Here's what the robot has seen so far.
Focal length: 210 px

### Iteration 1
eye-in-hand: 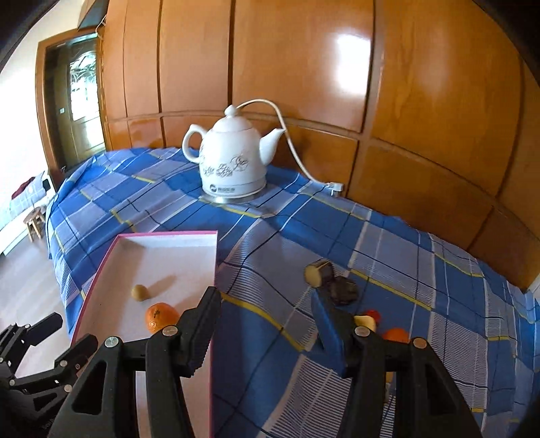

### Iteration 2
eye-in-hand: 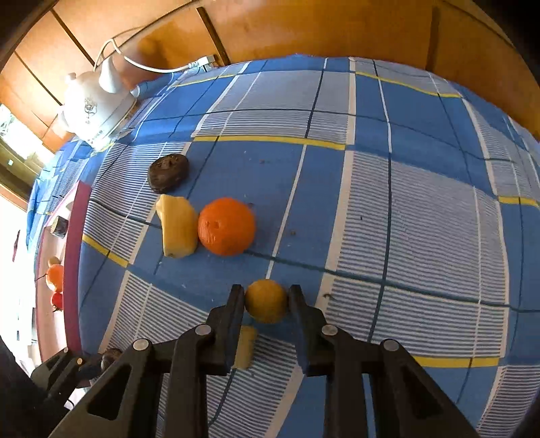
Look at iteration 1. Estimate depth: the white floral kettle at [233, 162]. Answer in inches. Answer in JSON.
{"value_in": 15}

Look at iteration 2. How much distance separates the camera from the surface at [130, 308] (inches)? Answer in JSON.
{"value_in": 6}

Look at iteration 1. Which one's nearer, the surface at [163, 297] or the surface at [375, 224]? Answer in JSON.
{"value": "surface at [163, 297]"}

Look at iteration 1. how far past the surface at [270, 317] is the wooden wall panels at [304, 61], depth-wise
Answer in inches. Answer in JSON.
{"value_in": 5}

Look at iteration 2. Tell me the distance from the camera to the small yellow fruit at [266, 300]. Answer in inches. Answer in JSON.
{"value_in": 4}

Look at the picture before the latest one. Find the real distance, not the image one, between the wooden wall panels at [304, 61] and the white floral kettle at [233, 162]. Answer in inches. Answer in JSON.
{"value_in": 12}

